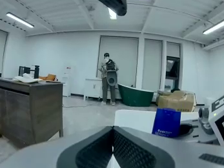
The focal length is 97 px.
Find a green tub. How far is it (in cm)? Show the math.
Pixel: (135, 95)
Opposite edges: (120, 94), (151, 100)
Apparent size = sqrt((151 - 120)**2 + (100 - 94)**2) = 32 px
Actual size ~ 104.3 cm
Depth = focal length * actual size / apparent size = 97 * 104.3 / 32 = 316.2 cm
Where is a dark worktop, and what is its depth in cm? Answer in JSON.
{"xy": [44, 84], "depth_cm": 73.7}
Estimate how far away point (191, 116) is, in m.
0.767
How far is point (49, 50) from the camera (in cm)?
370.0
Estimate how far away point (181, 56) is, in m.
3.352
